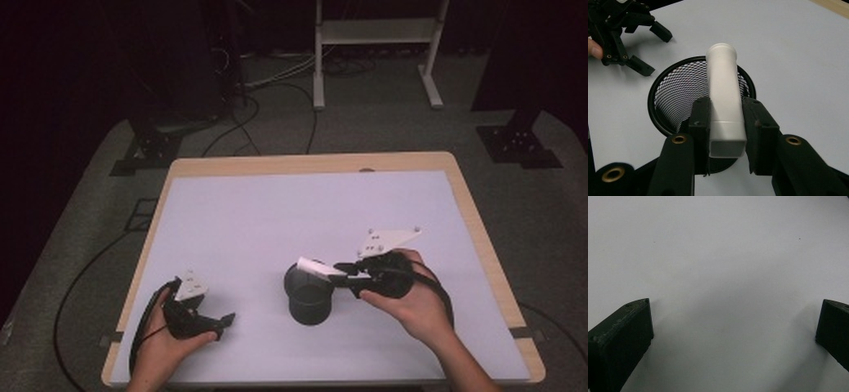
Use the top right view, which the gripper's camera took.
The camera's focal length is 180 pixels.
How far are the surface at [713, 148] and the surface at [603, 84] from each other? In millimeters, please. Approximately 279 millimeters
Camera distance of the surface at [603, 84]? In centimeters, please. Approximately 28.8 centimeters
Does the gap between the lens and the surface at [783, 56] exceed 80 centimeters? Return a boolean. False
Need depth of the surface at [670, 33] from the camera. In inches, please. Approximately 13.2 inches
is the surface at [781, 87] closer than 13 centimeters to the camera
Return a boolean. False
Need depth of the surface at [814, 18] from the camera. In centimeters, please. Approximately 37.7 centimeters
